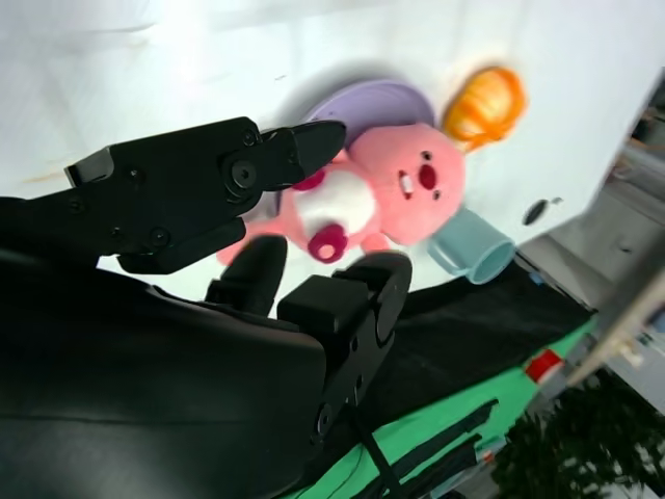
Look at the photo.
If you stretched a string from the spot at pixel (152, 121) straight to the doll near (374, 199), how long would it be?
0.189m

How far does the doll near (374, 199) lie from the point of view of this shot?
0.367m

Seen from the camera, which is farther off, the spot at pixel (455, 292) or the spot at pixel (582, 127)?
The spot at pixel (455, 292)

Give an estimate of the distance between the spot at pixel (151, 404) and the spot at pixel (582, 127).
0.729m

